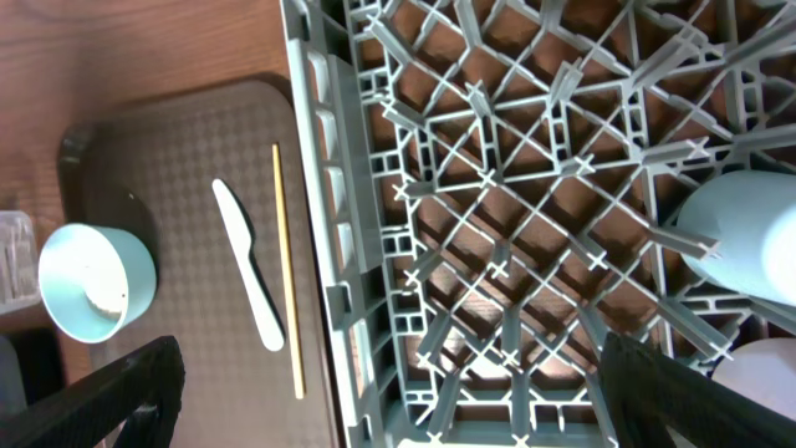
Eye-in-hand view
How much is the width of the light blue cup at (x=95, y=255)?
4.7 in
